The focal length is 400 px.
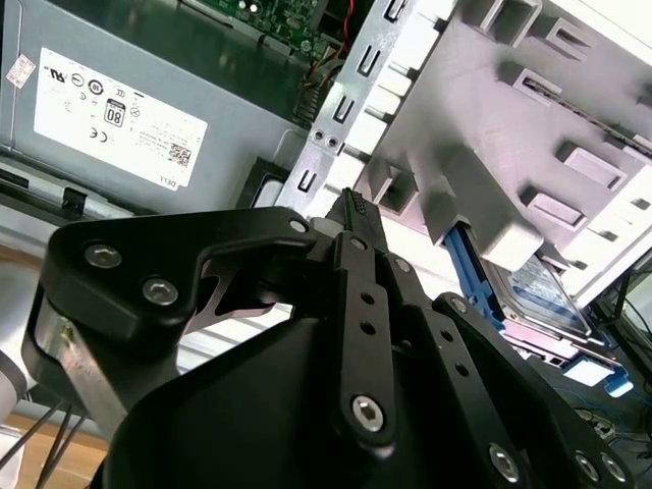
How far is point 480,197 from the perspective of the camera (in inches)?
10.93

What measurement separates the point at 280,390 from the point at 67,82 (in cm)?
18.7

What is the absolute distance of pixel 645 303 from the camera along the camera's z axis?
49.50 inches

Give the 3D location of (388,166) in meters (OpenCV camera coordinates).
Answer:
(0.054, -0.064, 0.340)

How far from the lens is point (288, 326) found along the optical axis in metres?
0.09

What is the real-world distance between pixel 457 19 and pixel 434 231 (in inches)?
6.65

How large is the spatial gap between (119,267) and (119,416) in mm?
26

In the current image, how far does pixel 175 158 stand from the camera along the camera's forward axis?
0.20 meters

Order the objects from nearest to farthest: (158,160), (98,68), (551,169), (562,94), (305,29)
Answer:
1. (98,68)
2. (158,160)
3. (305,29)
4. (562,94)
5. (551,169)

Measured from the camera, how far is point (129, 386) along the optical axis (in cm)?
6.7

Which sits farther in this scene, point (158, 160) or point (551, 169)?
point (551, 169)

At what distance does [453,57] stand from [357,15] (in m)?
0.18

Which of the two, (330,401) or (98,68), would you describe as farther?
(98,68)

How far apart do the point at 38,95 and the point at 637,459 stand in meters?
2.59

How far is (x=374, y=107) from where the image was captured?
0.34m

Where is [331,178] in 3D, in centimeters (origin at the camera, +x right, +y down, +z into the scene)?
(0.6, -5.8, 37.1)

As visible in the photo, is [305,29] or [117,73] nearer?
[117,73]

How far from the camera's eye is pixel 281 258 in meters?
0.11

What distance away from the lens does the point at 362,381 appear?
6.9 centimetres

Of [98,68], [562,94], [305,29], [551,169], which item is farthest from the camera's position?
[551,169]

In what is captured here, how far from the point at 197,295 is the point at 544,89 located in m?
0.31

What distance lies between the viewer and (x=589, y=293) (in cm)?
43.0

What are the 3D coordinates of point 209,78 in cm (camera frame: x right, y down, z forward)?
(-5.2, -7.4, 18.2)
